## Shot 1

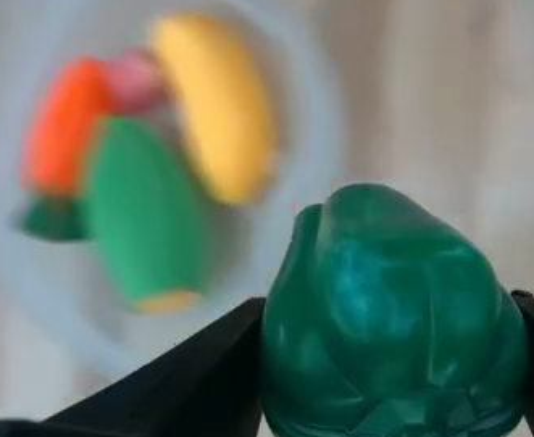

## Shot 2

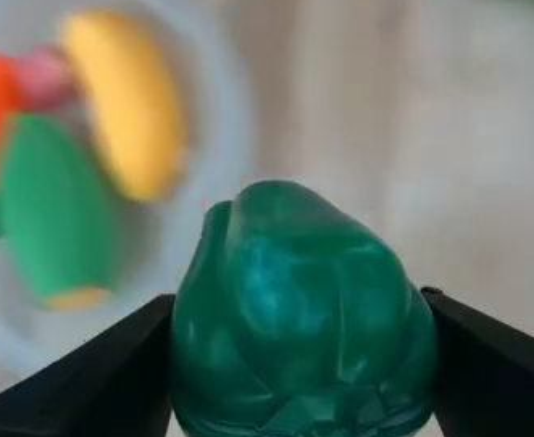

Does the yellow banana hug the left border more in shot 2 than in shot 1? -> Yes
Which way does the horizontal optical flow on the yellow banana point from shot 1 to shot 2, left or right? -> Left
